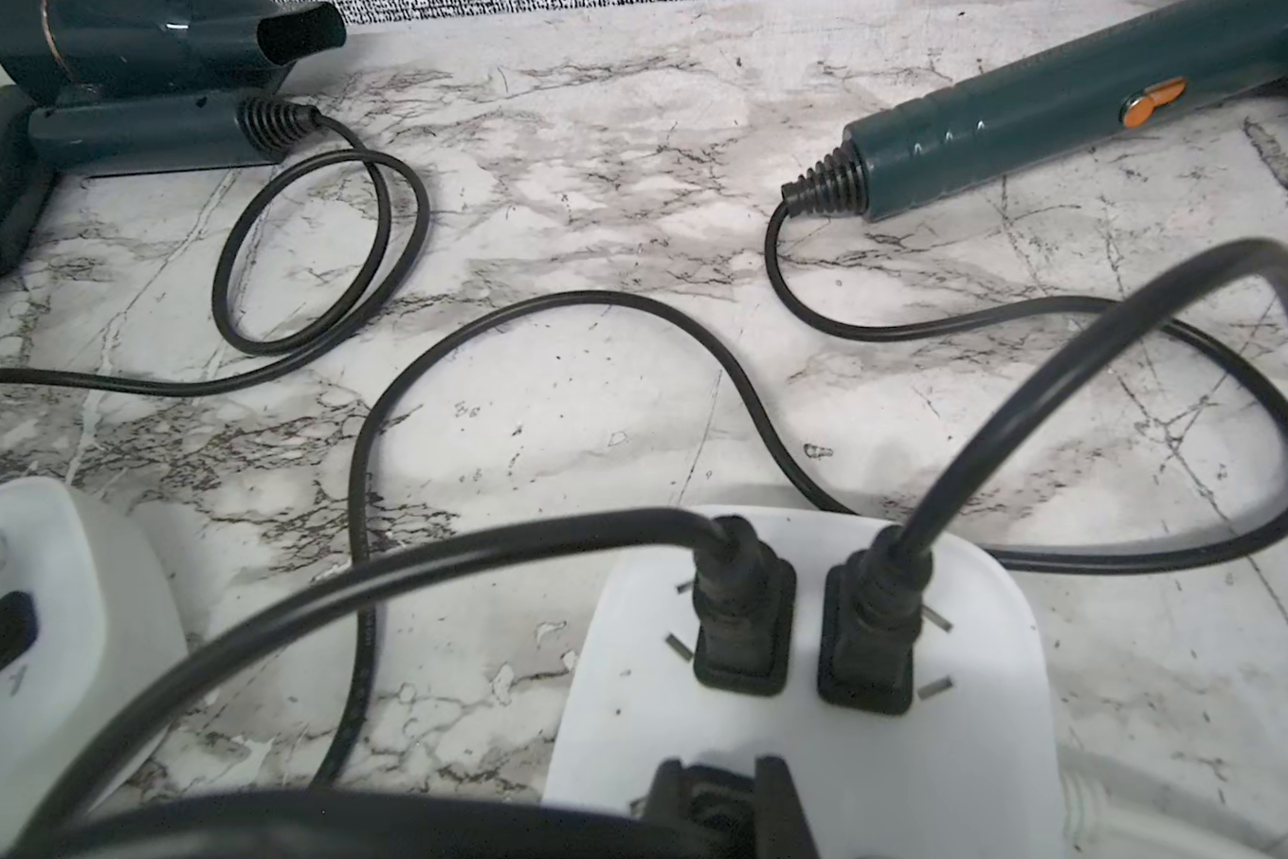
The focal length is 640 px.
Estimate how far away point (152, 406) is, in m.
0.230
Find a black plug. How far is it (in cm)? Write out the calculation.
Pixel: (896, 618)
Edges: (859, 708), (887, 528)
Size in pixels = √((887 − 859)² + (708 − 528)²) = 182 px
True size ≈ 3.0 cm
Depth = focal length × true size / size in pixels = 640 × 3.0 / 182 = 10.5 cm
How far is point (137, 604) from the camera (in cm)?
17.0
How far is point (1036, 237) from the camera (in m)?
0.217
